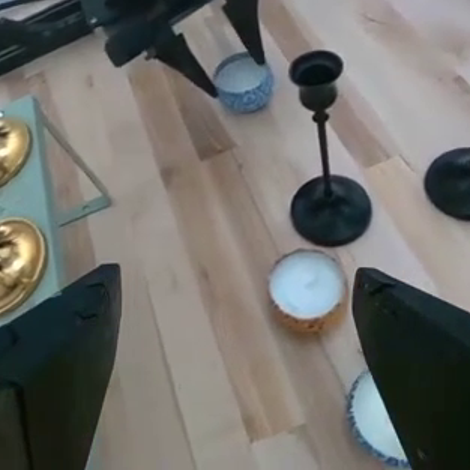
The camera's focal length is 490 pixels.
Operator: I need the width of the small blue tealight cup at (x=244, y=80). I need it in inches.
Robot: About 2.2in, judging by the image.
Operator: Is the small blue tealight cup at (x=244, y=80) nearer the camera than the stand at (x=331, y=209), or is it the reverse?
Robot: Pretty sure it's the stand.
Operator: From the stand at (x=331, y=209), how far is the small blue tealight cup at (x=244, y=80) in inches?
Robot: About 6.5in, straight-line.
